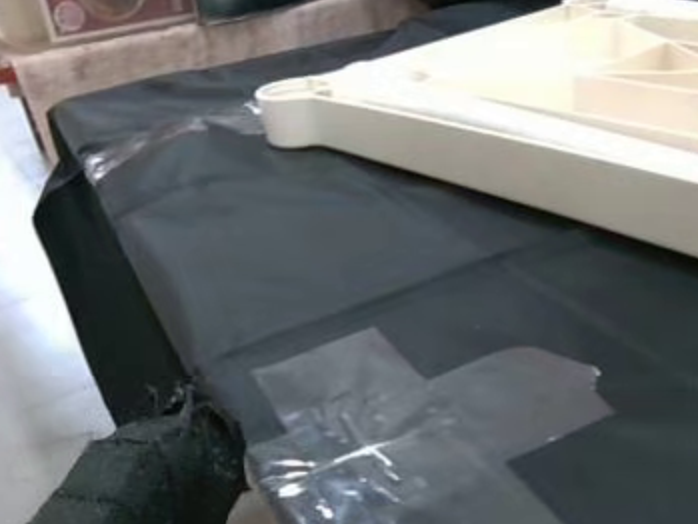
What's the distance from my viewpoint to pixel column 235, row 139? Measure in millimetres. 589 millimetres
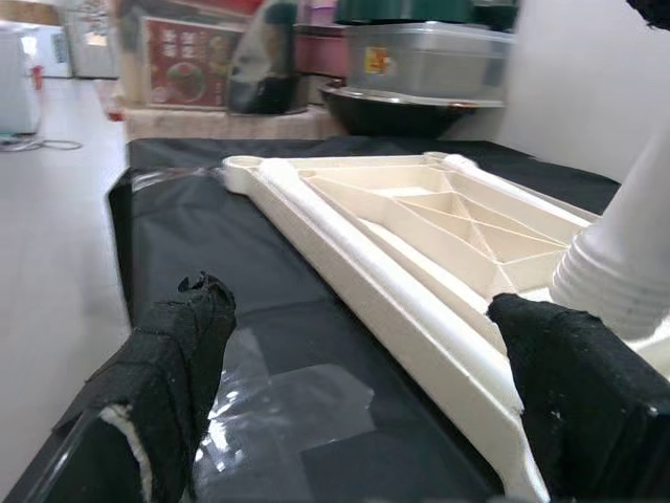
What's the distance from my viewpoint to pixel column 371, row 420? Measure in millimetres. 232 millimetres
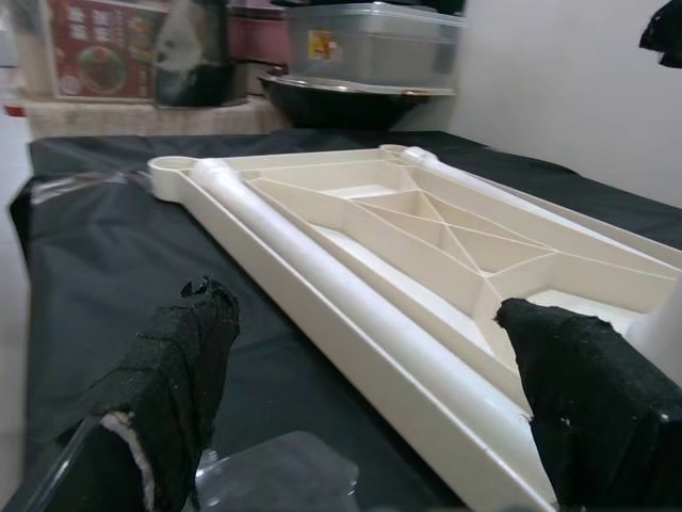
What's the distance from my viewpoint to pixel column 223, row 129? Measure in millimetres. 994 millimetres
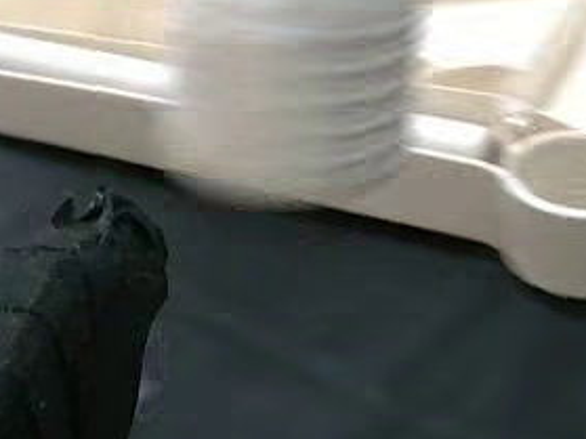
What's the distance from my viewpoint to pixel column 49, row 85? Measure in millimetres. 376 millimetres
